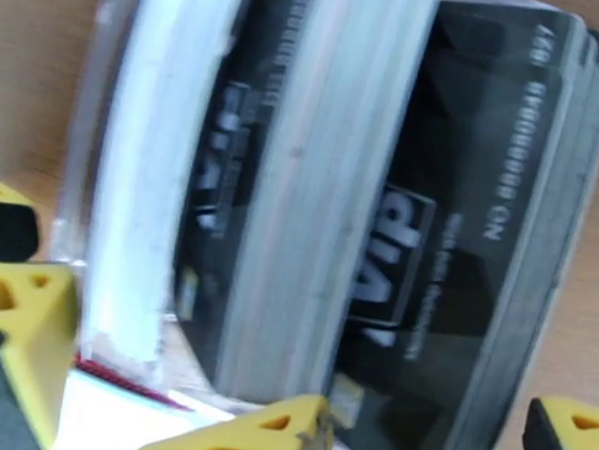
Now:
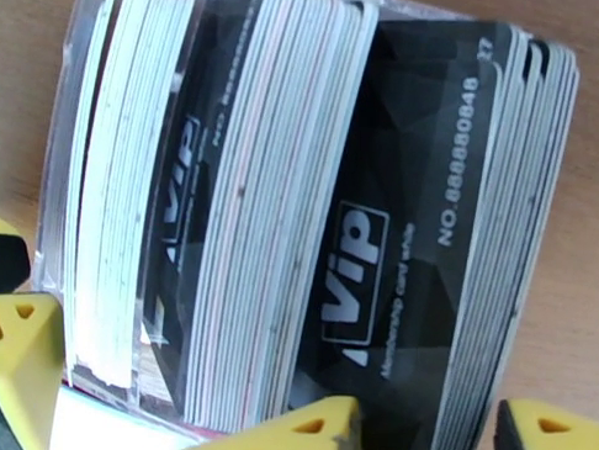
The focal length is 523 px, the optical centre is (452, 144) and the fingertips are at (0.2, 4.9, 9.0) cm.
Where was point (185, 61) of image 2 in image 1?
[233, 22]
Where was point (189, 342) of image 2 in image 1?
[228, 307]
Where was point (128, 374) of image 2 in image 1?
[153, 345]
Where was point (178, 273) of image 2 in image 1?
[216, 239]
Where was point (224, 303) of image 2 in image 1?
[269, 267]
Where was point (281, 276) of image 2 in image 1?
[330, 242]
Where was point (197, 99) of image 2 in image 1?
[241, 65]
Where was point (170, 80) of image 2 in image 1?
[217, 41]
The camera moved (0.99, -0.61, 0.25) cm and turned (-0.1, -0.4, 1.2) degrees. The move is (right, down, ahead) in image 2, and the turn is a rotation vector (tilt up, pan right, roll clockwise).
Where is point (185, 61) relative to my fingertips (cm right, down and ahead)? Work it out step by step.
In image 1: (233, 22)
Lens distortion: too large to triangulate
Depth by eye ≈ 8.7 cm
Right of the camera ≈ -5.0 cm
Down from the camera ≈ -1.5 cm
Offset = (right, down, depth) - fingertips = (-5.0, -1.5, 8.7) - (0.2, 4.9, 9.0) = (-5.2, -6.4, -0.3) cm
Between the fingers? no
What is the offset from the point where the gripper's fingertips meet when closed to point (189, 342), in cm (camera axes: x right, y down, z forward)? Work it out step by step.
In image 1: (228, 307)
Lens distortion: too large to triangulate
Depth by eye ≈ 8.0 cm
Right of the camera ≈ -4.8 cm
Down from the camera ≈ 3.6 cm
Offset = (right, down, depth) - fingertips = (-4.8, 3.6, 8.0) - (0.2, 4.9, 9.0) = (-5.0, -1.3, -1.0) cm
Between the fingers? maybe
